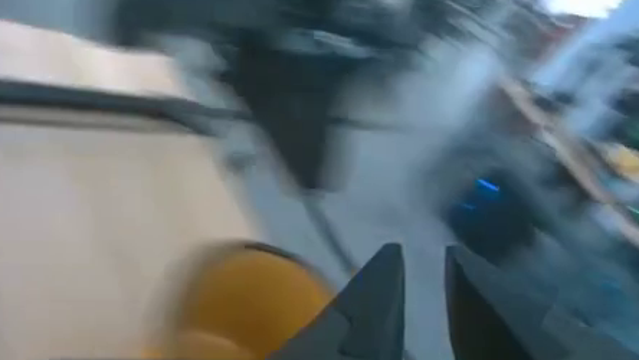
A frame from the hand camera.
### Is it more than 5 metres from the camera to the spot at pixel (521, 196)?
no

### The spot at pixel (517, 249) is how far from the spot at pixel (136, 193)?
The distance is about 2.60 metres.

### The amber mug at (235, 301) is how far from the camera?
I'd say 0.27 metres.

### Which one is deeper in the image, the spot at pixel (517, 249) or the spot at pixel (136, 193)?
That's the spot at pixel (517, 249).

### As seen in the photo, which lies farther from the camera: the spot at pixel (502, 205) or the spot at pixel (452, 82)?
The spot at pixel (452, 82) is further.

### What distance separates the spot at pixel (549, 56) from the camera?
Looks like 2.92 metres.

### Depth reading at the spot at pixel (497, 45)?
I'd say 3.08 metres.

